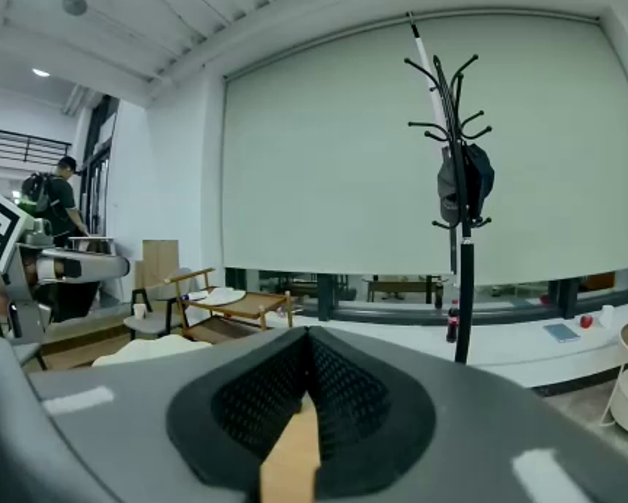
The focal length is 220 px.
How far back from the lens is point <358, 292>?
1.61 m
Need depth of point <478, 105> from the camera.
0.95 m
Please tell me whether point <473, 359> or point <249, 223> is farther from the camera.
point <249, 223>
